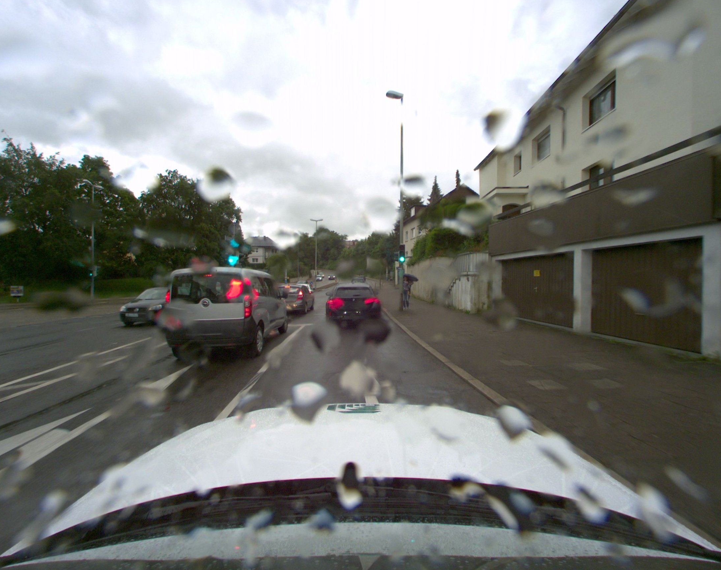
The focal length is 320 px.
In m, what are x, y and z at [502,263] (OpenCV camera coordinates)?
(5.70, -0.84, 13.14)

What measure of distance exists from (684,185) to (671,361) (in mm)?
3197

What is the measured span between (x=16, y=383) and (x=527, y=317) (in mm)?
12997

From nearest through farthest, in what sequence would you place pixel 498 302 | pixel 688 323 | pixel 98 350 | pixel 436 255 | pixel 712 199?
pixel 712 199 < pixel 688 323 < pixel 98 350 < pixel 498 302 < pixel 436 255

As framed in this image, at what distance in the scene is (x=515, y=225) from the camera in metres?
11.5

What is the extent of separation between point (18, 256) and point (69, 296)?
811cm

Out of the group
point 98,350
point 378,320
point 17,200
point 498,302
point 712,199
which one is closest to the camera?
point 712,199

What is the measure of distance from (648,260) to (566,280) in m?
2.39

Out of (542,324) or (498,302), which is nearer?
(542,324)

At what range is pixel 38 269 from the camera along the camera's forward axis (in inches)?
1246

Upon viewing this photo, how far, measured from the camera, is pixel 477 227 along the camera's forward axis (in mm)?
16139

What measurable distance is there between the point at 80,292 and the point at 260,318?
4828 centimetres

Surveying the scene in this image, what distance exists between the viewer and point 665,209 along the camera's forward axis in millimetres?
6456

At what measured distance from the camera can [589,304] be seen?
8.71 m

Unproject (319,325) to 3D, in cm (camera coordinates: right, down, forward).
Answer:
(-125, 122, 976)

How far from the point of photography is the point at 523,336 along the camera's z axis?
8.15 metres

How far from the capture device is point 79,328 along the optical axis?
11.1 metres

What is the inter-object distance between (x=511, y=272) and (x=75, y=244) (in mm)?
44983

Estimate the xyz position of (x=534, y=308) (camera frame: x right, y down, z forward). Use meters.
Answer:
(5.84, 0.78, 11.03)

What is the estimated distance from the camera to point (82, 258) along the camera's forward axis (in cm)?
3545

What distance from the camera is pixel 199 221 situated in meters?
46.7

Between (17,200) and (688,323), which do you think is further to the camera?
(17,200)

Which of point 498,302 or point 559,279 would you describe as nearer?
point 559,279
